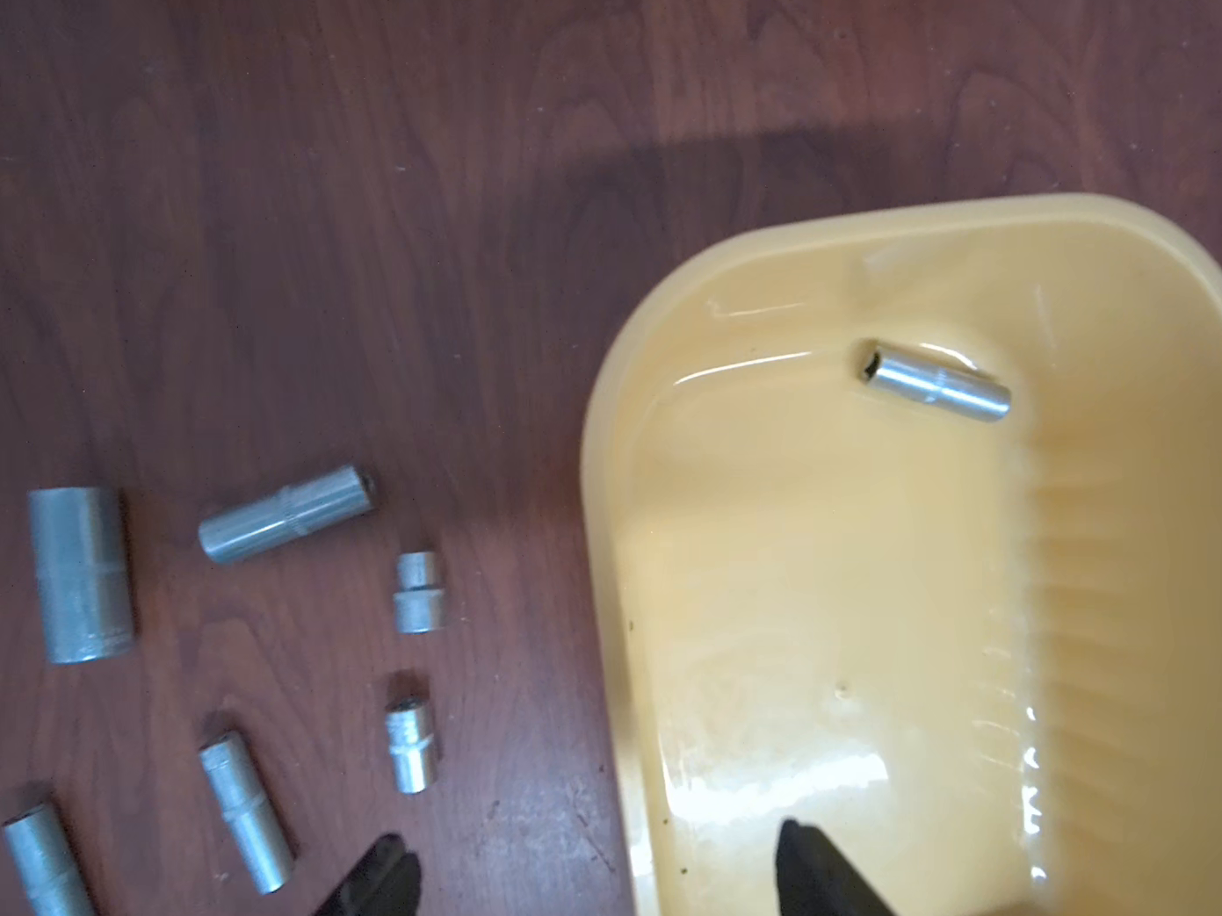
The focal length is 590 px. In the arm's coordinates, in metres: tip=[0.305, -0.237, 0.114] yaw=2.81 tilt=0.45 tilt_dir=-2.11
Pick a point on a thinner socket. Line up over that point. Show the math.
Thinner socket: at (227, 763)
Spot straight below the gripper: (575, 664)
Error right in the picture ≈ -0.105 m
Error up in the picture ≈ -0.023 m
Picture right, in the arm's axes = (cos(yaw), sin(yaw)) = (cos(2.81), sin(2.81)) = (-0.946, 0.326)
Picture up, in the arm's axes = (-sin(yaw), cos(yaw)) = (-0.326, -0.946)
Move = error right · picture right + error up · picture up = -0.105 · (-0.946, 0.326) + (-0.023) · (-0.326, -0.946) = (0.107, -0.012) m
Target = tip + move = (0.305, -0.237) + (0.107, -0.012) = (0.412, -0.249) m
Length of the move = √(0.107² + (-0.012)²) = 0.108 m
Lined up to begin with (within 0.02 m)? 0.108 ≥ 0.02, so no
